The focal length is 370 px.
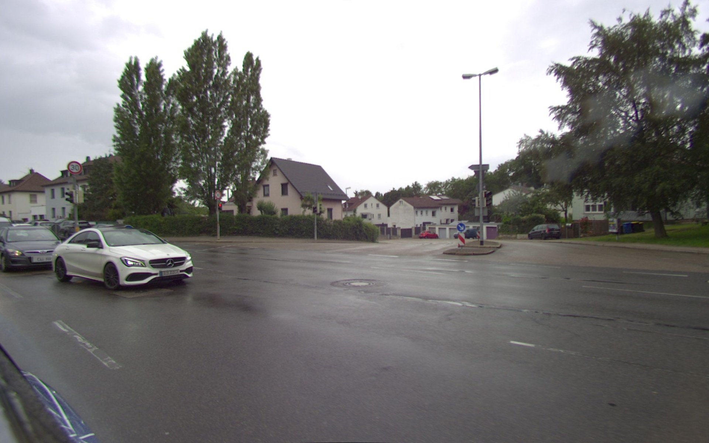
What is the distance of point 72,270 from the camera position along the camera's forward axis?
9396mm

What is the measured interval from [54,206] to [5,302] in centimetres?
6137

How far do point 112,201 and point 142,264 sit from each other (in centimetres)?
3551

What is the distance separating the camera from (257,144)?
100ft

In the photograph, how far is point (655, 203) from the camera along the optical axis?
78.4 ft

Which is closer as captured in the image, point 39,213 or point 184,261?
point 184,261

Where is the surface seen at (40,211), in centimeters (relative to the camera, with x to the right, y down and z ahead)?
(-4992, -133, 5956)

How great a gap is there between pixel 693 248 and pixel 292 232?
85.5 feet

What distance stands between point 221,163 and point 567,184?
29046 millimetres

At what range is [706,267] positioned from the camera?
11.5 m

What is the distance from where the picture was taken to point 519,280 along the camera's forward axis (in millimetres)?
9340

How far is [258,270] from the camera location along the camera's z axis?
11747 millimetres

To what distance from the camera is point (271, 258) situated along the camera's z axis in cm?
1562

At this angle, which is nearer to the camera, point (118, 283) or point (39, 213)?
point (118, 283)

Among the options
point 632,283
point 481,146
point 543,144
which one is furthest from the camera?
point 543,144

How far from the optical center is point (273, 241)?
28.7 metres

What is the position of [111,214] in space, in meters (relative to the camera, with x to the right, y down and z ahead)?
(-22.41, -0.56, 34.71)

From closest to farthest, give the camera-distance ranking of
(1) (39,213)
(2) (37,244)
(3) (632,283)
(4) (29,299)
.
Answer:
1. (4) (29,299)
2. (3) (632,283)
3. (2) (37,244)
4. (1) (39,213)

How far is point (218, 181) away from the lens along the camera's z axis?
30829mm

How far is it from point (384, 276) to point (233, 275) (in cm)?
438

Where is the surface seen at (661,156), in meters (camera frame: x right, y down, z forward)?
(19.78, -3.93, 23.32)

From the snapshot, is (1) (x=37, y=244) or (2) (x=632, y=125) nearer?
(1) (x=37, y=244)

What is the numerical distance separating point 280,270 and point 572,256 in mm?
12504
